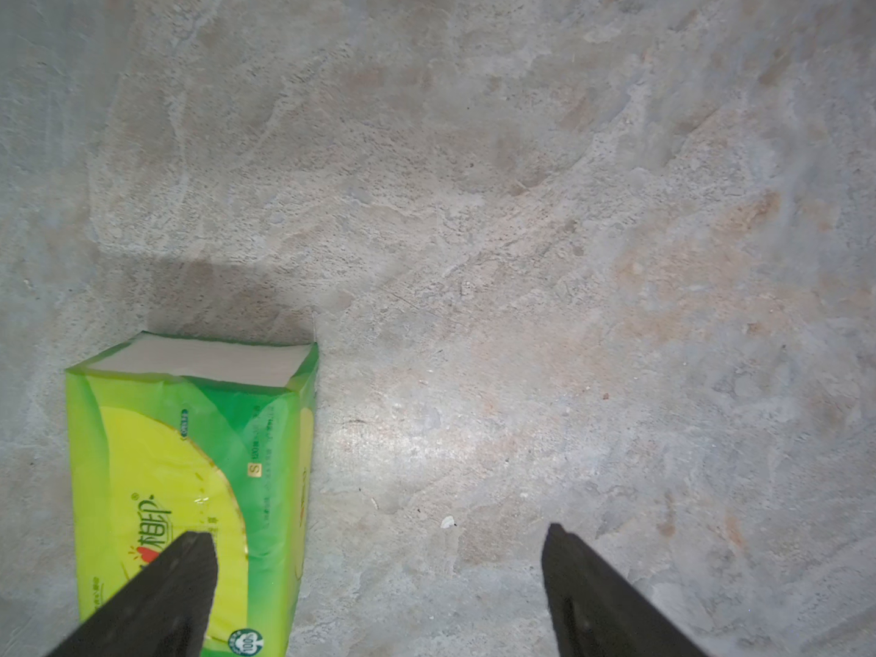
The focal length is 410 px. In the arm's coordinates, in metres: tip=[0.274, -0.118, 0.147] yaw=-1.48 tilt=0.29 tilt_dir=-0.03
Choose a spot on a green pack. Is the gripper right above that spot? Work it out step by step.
Green pack: pixel (188, 415)
Spot straight below the gripper: (373, 365)
Error right in the picture ≈ -0.075 m
Error up in the picture ≈ 0.002 m
Picture right, in the arm's axes = (cos(yaw), sin(yaw)) = (cos(-1.48), sin(-1.48)) = (0.091, -0.996)
Picture up, in the arm's axes = (-sin(yaw), cos(yaw)) = (0.996, 0.091)
Move = error right × picture right + error up × picture up = -0.075 × (0.091, -0.996) + 0.002 × (0.996, 0.091) = (-0.005, 0.075) m
Goal = tip + move = (0.274, -0.118) + (-0.005, 0.075) = (0.269, -0.043) m
Distance to move = √((-0.005)² + 0.075²) = 0.075 m
Lined up (within 0.02 m)? 0.075 ≥ 0.02, so no
